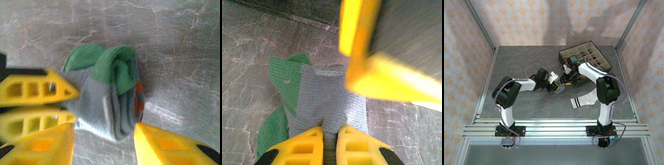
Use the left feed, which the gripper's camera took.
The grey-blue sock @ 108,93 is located 24 millimeters from the end effector's fingertips.
